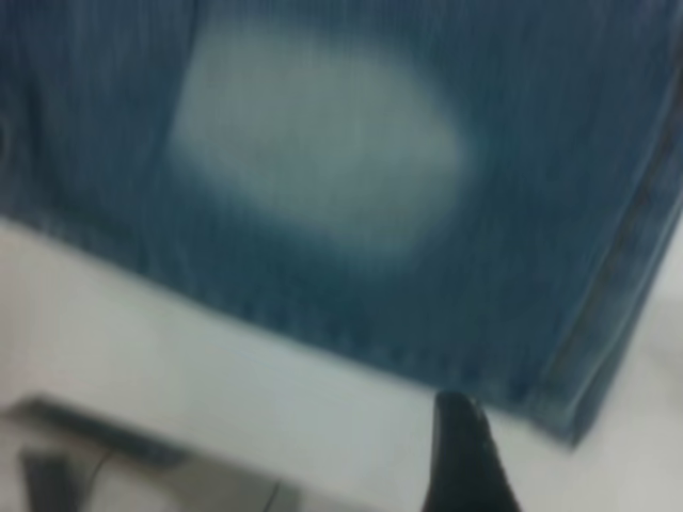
The range from the camera to the surface at (661, 430) is 9.6 inches.
The range from the camera to the surface at (666, 254) is 9.3 inches.
The range from the camera to the surface at (145, 366) is 15.9 inches.
The range from the camera to the surface at (639, 335) is 9.6 inches.
The range from the camera to the surface at (346, 261) is 12.1 inches.
The range from the camera to the surface at (313, 348) is 12.9 inches.
Measured from the camera, the surface at (257, 379) is 13.9 inches away.
